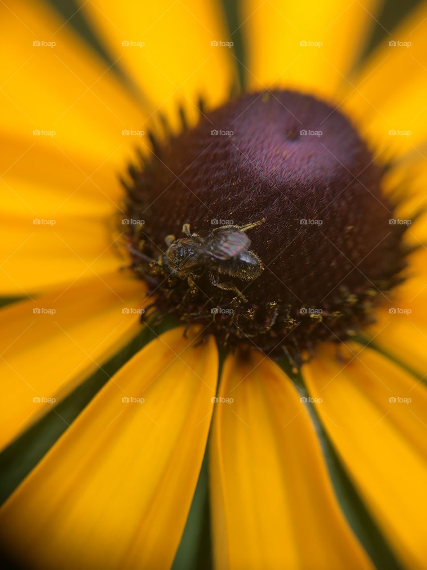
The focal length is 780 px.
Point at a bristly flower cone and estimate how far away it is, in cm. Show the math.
Position in the image: (299, 227)
Edges: (153, 138), (378, 300)
Apparent size = √((378 − 153)² + (300 − 138)²) = 277 px
Actual size ≈ 1.5 cm
Distance = focal length × actual size ÷ apparent size = 780 × 1.5 ÷ 277 = 4.2 cm
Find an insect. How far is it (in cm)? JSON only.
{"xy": [213, 256], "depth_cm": 4.1}
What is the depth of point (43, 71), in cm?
5.1
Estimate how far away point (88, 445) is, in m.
0.040
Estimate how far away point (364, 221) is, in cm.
4.4
